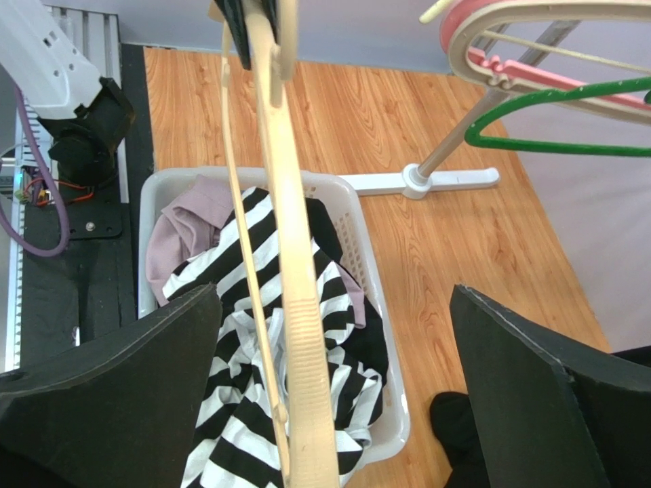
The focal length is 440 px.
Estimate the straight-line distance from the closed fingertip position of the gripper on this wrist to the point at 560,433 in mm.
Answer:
86

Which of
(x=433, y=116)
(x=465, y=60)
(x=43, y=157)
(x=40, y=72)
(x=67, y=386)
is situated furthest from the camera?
(x=433, y=116)

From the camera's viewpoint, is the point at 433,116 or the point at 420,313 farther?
the point at 433,116

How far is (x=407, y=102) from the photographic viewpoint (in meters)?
0.863

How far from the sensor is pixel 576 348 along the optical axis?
0.285 feet

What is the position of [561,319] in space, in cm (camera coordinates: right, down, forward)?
(40.9, 13.1, 74.1)

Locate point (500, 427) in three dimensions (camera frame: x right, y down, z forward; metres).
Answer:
(0.042, 0.044, 0.103)

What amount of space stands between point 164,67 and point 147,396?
728 millimetres

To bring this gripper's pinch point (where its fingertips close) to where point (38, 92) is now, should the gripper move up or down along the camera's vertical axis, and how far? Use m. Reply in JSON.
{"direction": "up", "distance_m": 0.164}

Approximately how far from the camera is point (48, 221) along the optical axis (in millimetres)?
539

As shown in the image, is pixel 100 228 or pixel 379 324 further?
pixel 100 228

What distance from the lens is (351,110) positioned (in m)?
0.801

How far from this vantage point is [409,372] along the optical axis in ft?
1.993

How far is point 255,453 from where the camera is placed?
0.376 m

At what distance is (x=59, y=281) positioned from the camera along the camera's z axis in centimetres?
51.4

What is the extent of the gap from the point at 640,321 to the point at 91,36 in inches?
39.05

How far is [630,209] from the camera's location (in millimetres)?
699

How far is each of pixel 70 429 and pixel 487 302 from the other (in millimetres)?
96

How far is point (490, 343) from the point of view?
109mm

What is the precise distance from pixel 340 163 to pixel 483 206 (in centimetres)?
28.2

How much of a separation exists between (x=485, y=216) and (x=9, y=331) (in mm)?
723

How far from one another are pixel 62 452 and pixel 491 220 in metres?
0.806

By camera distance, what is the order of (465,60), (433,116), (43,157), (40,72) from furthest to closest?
(433,116) > (43,157) > (40,72) > (465,60)

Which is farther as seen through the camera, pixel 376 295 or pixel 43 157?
pixel 43 157

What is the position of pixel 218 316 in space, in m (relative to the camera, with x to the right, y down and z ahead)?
(-0.035, 0.024, 0.145)

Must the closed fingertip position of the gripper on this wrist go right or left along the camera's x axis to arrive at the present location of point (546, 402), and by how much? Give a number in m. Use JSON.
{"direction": "right", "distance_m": 0.037}

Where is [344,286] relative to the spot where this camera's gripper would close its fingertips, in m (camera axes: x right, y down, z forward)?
(0.017, 0.028, 0.312)
